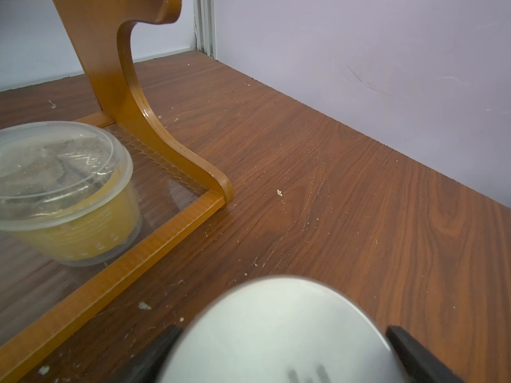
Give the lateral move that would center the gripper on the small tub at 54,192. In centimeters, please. 12.3 centimeters left
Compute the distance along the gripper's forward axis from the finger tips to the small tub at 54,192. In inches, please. 1.8 inches
